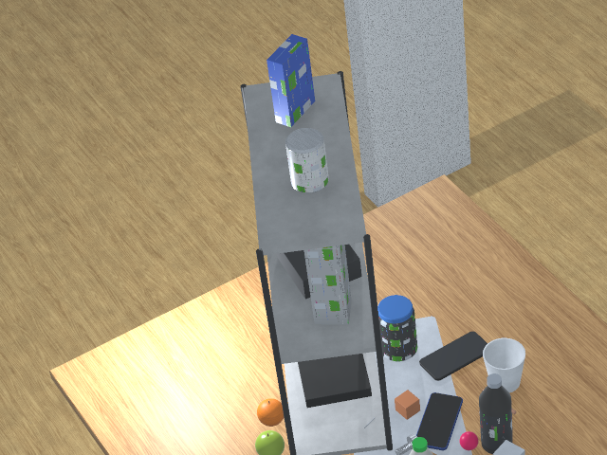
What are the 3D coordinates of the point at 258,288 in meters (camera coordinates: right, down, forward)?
(-0.105, 0.143, 4.116)

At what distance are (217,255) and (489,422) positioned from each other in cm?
174.4

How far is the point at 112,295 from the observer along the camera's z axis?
16.838 feet

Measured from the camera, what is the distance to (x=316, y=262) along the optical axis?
3.448 metres

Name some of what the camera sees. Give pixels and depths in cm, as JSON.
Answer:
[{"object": "phone", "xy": [439, 420], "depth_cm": 375.6}]

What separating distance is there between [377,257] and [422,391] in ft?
1.441

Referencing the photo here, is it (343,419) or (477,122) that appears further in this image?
(477,122)

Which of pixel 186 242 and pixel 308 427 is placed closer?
pixel 308 427

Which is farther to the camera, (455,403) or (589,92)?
(589,92)

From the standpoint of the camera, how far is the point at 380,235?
4.204m

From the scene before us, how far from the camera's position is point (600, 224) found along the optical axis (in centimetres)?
513.8

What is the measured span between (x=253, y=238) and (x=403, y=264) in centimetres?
118.8

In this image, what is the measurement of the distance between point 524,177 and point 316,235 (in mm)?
2106

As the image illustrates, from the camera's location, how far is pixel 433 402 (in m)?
3.794

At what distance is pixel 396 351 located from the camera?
387.2 cm

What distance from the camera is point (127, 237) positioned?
17.412ft

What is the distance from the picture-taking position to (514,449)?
3628 mm

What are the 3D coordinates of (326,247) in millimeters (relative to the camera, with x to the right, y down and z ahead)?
(45, 40, 3421)
